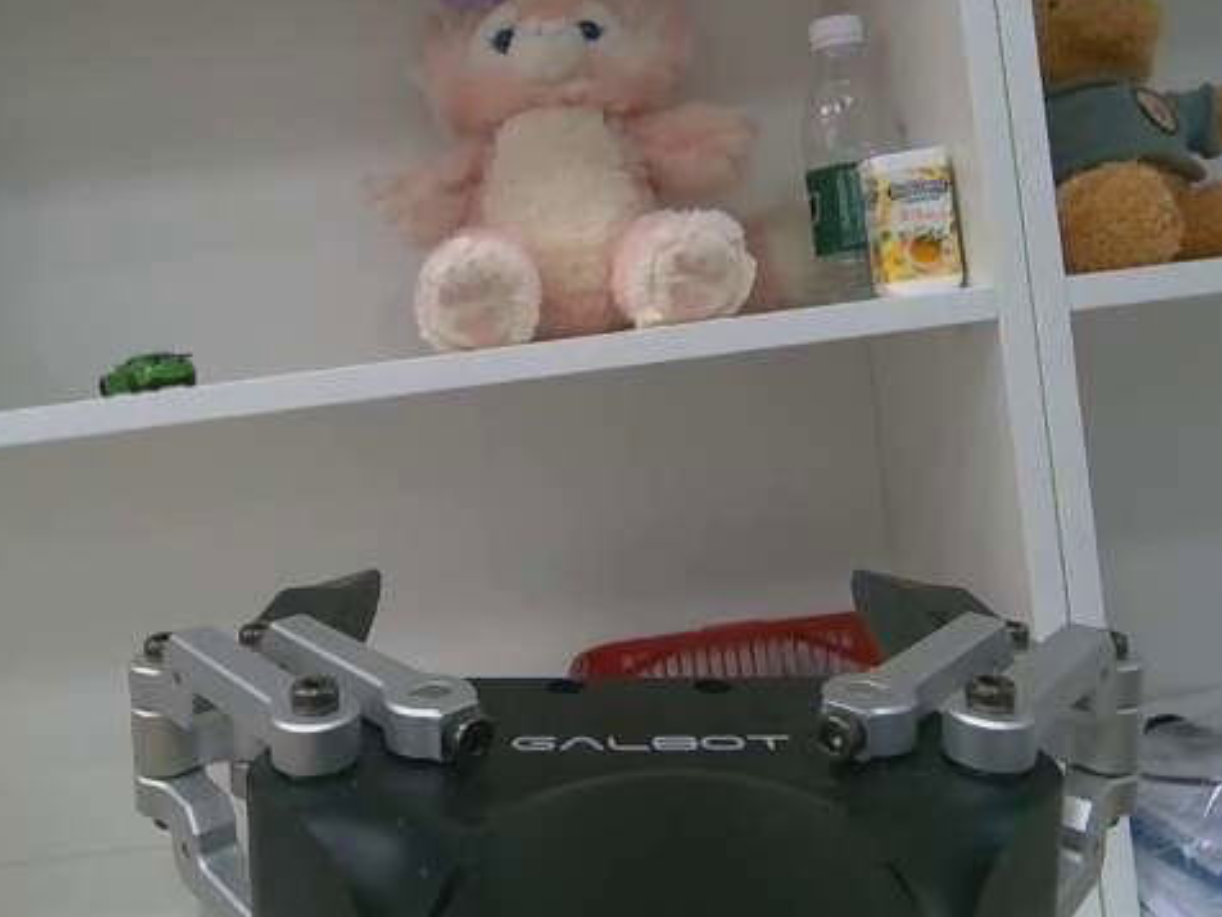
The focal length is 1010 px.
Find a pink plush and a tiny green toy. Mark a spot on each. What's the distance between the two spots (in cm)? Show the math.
Pink plush: at (566, 222), depth ≈ 61.7 cm
Tiny green toy: at (147, 371), depth ≈ 61.3 cm
Gap in the image plane ≈ 27.0 cm
Depth gap = 61.7 − 61.3 = 0.4 cm
Straight-line distance = √(gap in the image plane² + depth gap²) = √(27.0² + 0.4²) = 27.0 cm
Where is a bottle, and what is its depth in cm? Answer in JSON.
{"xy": [845, 127], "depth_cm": 62.2}
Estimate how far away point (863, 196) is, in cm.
59.0
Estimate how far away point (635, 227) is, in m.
0.600
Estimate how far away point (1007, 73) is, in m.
0.527
